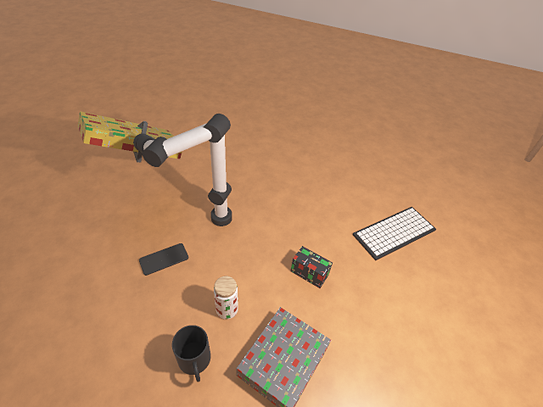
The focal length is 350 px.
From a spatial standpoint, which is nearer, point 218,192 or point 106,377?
point 106,377

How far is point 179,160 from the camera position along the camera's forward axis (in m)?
1.531

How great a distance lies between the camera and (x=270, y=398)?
884 mm

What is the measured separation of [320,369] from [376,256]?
0.439 m

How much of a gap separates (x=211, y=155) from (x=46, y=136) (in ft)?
3.280

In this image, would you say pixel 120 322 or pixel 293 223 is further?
pixel 293 223

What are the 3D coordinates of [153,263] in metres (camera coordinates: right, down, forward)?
(-0.391, 0.197, 1.158)

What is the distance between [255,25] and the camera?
264.1 centimetres

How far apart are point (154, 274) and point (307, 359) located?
1.806 feet

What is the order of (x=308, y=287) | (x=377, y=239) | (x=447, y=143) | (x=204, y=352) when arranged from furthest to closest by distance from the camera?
(x=447, y=143), (x=377, y=239), (x=308, y=287), (x=204, y=352)

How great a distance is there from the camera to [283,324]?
3.239ft

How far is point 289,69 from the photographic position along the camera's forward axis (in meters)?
2.180

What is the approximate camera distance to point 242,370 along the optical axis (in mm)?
896

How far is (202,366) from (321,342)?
0.326 m

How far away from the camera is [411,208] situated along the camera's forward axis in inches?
54.88

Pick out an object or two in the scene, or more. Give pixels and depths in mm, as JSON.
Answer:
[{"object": "jar", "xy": [226, 297], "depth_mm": 951}, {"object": "box", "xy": [283, 359], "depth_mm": 922}, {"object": "phone", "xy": [163, 259], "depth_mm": 1171}]

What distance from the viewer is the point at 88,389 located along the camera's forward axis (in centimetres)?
89.9

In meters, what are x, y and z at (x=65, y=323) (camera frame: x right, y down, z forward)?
(-0.594, 0.347, 1.012)
